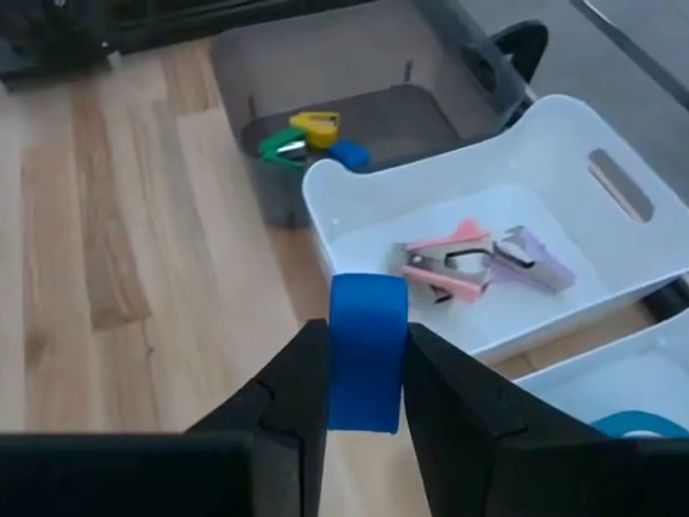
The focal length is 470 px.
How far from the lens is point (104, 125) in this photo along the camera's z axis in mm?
396

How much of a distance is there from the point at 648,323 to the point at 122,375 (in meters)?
0.342

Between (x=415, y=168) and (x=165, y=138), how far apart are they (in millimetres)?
218

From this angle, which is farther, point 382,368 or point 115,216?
point 115,216

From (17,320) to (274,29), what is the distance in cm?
27.7

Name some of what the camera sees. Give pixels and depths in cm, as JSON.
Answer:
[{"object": "bright-blue tape roll", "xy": [368, 359], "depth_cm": 10.5}, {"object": "white bin", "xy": [580, 214], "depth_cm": 32.6}, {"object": "grey bin", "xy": [293, 86], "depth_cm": 39.0}]

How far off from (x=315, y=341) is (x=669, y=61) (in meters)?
2.261

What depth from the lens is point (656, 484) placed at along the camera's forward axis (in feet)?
0.121

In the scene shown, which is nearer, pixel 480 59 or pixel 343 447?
pixel 343 447

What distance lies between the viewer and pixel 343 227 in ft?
1.067

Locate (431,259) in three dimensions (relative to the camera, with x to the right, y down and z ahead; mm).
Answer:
(54, 0, 294)

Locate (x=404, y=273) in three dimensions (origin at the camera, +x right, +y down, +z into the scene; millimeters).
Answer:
(38, 10, 300)

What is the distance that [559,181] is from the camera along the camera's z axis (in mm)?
333

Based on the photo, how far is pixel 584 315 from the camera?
248 mm

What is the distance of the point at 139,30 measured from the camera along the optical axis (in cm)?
44.3

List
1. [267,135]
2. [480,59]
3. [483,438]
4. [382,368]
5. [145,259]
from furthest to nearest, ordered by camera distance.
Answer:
1. [267,135]
2. [480,59]
3. [145,259]
4. [382,368]
5. [483,438]

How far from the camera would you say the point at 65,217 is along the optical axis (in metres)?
0.347

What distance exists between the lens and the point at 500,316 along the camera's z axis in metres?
0.309
